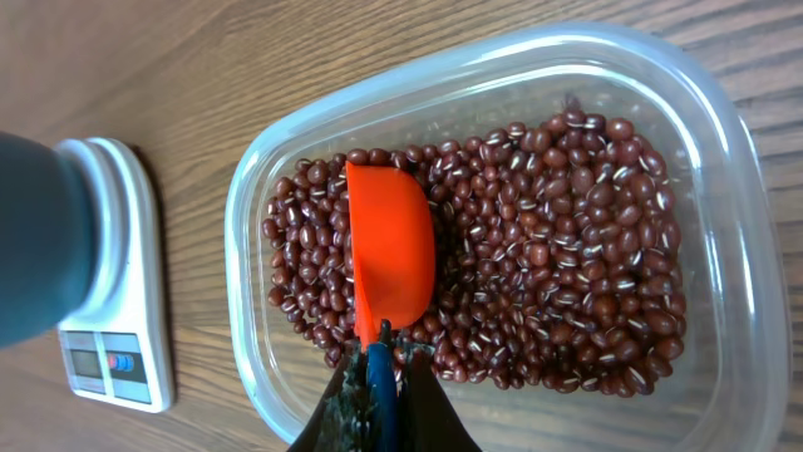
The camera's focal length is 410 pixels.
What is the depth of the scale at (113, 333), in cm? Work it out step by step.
Actual size ≈ 21.6 cm
Edge pixels: (95, 138), (120, 405)
Apparent size = √((120 - 95)² + (405 - 138)²) = 268 px
Depth = focal length · actual size / apparent size = 410 · 21.6 / 268 = 33.0 cm
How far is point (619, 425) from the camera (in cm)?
14.9
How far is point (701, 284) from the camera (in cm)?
13.4
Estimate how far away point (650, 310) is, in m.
0.119
